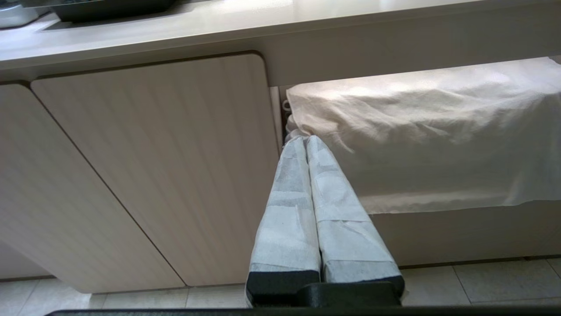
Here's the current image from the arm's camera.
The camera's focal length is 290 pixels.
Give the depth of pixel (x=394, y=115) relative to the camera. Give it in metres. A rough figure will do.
0.75

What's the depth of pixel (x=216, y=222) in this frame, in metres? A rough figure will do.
0.76

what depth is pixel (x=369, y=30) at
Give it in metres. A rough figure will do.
0.44

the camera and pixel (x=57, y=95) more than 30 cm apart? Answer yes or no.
Yes

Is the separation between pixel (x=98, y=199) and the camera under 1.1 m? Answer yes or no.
Yes

